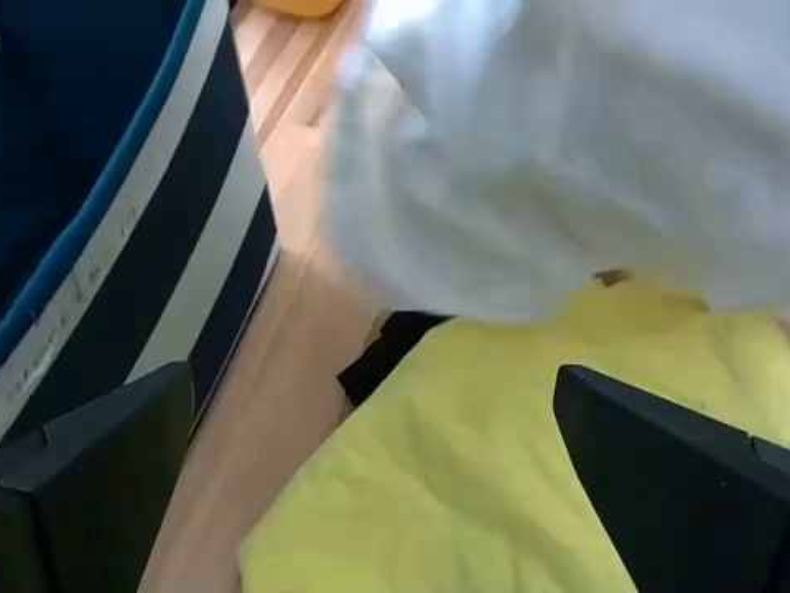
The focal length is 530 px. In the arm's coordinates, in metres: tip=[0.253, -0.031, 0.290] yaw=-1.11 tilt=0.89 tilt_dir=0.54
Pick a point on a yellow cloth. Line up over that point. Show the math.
Yellow cloth: pixel (435, 503)
Going straight down, the gripper lands at: (381, 548)
Offset right in the image: about 0.036 m
Offset up in the image: about 0.026 m
Image right, in the arm's axes = (cos(yaw), sin(yaw)) = (cos(-1.11), sin(-1.11)) = (0.445, -0.896)
Image up, in the arm's axes = (-sin(yaw), cos(yaw)) = (0.896, 0.445)
Move = offset right * image right + offset up * image up = 0.036 * (0.445, -0.896) + 0.026 * (0.896, 0.445) = (0.039, -0.021) m
Target = tip + move = (0.253, -0.031) + (0.039, -0.021) = (0.292, -0.052) m
Distance to move = sqrt(0.039^2 + (-0.021)^2) = 0.044 m
Lined up already (within 0.02 m)? 0.044 >= 0.02, so no
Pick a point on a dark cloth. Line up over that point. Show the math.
Dark cloth: pixel (405, 328)
Going straight down, the gripper lands at: (381, 548)
Offset right in the image: about 0.026 m
Offset up in the image: about 0.150 m
Image right, in the arm's axes = (cos(yaw), sin(yaw)) = (cos(-1.11), sin(-1.11)) = (0.445, -0.896)
Image up, in the arm's axes = (-sin(yaw), cos(yaw)) = (0.896, 0.445)
Move = offset right * image right + offset up * image up = 0.026 * (0.445, -0.896) + 0.150 * (0.896, 0.445) = (0.146, 0.043) m
Target = tip + move = (0.253, -0.031) + (0.146, 0.043) = (0.399, 0.012) m
Distance to move = sqrt(0.146^2 + 0.043^2) = 0.152 m
Lined up already (within 0.02 m)? 0.152 >= 0.02, so no
